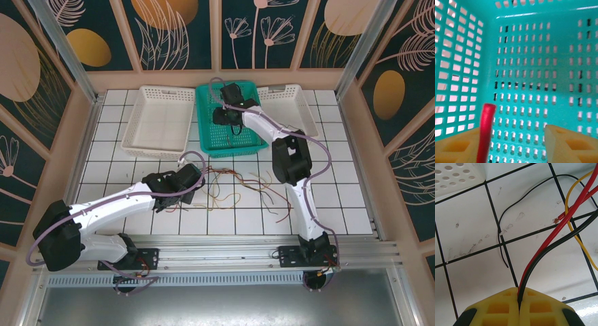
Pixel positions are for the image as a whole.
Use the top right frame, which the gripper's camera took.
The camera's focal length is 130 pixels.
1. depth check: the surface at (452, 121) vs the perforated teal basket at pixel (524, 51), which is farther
the perforated teal basket at pixel (524, 51)
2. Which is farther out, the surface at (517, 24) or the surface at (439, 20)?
the surface at (517, 24)
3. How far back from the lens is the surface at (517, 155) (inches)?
around 6.0 inches
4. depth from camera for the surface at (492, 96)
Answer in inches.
around 6.7 inches
